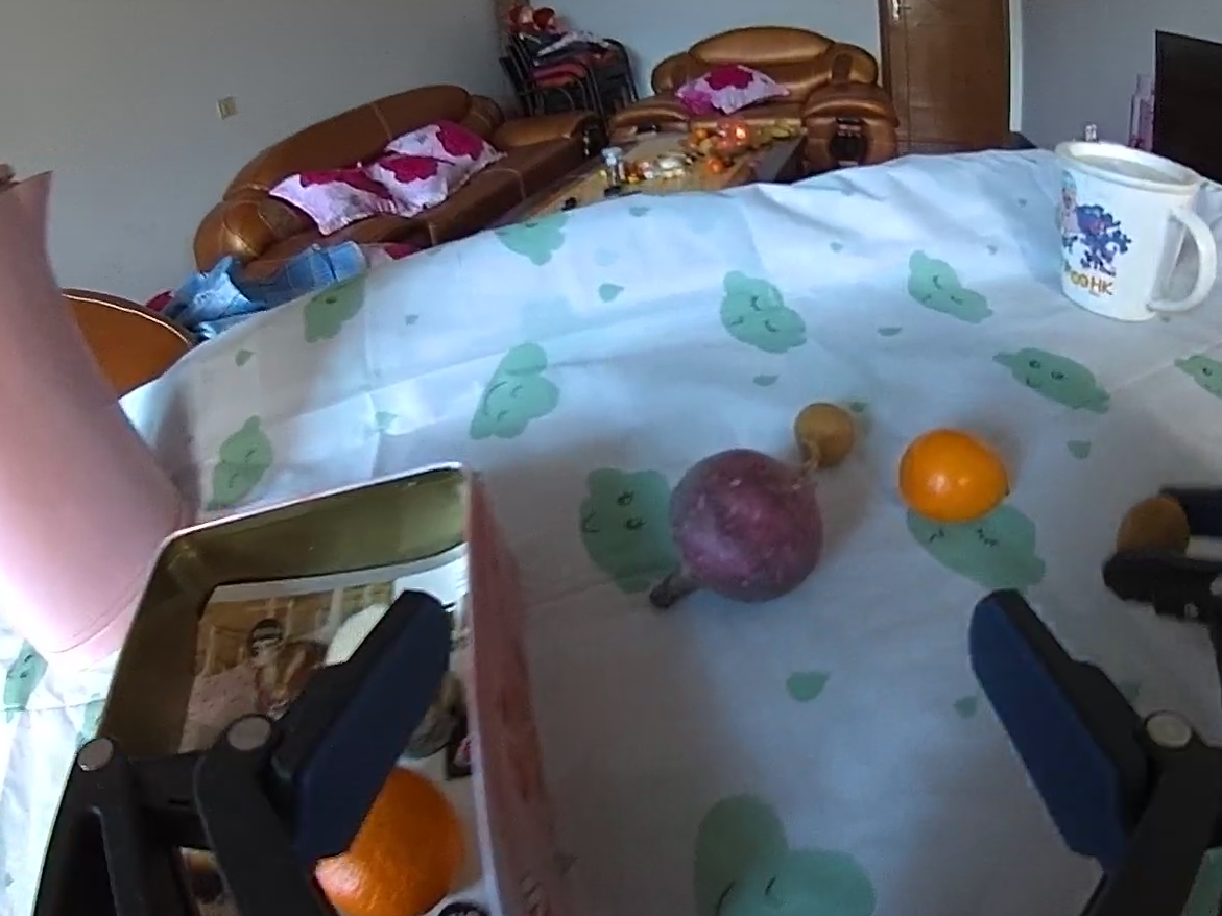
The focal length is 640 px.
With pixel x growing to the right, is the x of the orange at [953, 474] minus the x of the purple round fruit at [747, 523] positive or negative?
positive
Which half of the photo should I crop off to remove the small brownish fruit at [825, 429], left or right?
right
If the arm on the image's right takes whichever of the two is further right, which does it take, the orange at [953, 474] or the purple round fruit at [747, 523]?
the orange
